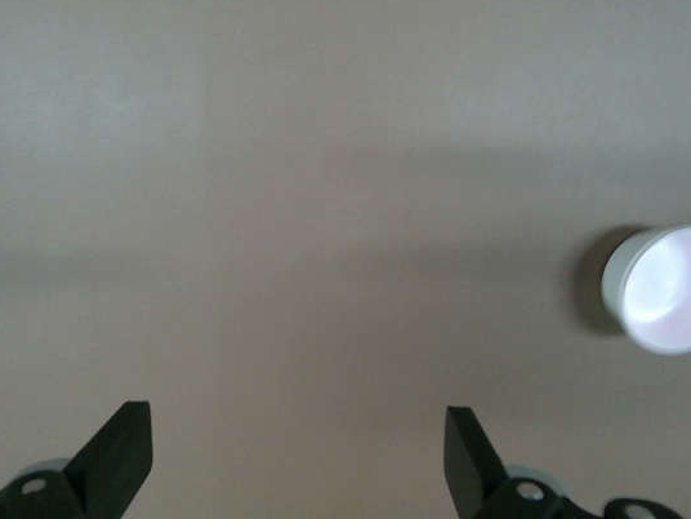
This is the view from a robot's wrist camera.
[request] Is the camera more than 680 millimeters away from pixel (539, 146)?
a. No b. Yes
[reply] a.
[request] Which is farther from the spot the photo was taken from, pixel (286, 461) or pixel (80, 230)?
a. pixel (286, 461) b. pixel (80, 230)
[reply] a.
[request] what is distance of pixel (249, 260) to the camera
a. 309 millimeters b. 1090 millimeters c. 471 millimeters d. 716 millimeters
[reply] c.
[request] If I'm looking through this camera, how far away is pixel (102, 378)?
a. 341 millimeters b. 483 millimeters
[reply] b.
